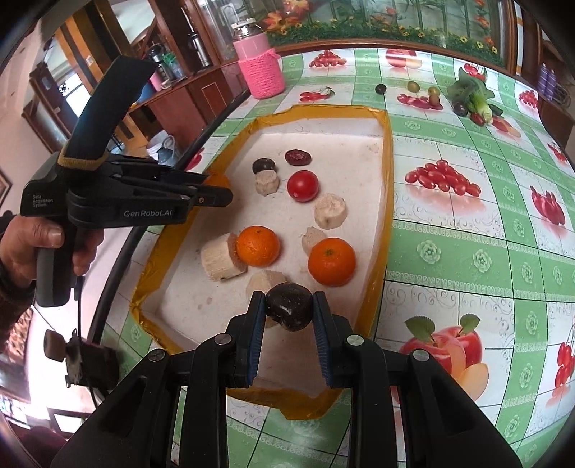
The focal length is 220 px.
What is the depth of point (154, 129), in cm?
160.5
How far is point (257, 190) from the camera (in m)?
0.236
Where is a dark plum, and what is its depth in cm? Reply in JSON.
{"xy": [288, 310], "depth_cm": 10.7}
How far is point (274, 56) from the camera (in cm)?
32.0
